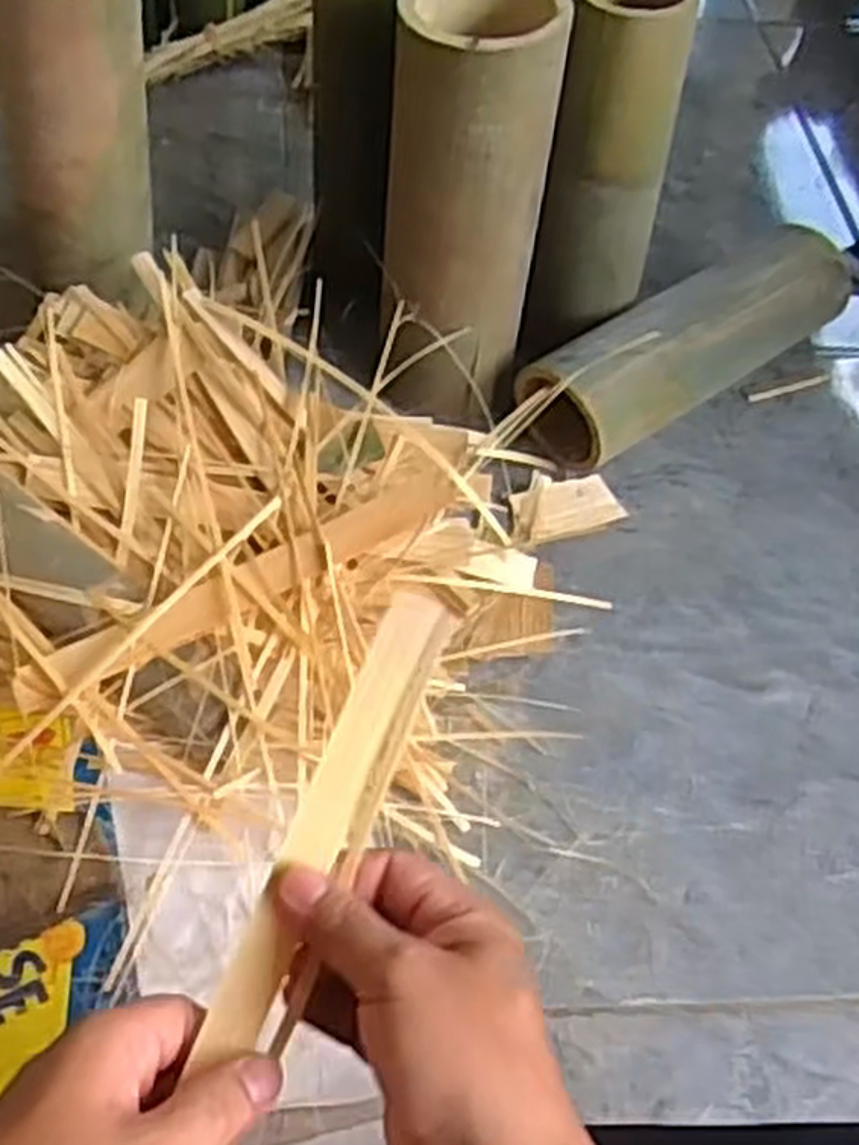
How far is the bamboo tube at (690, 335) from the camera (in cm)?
83.7
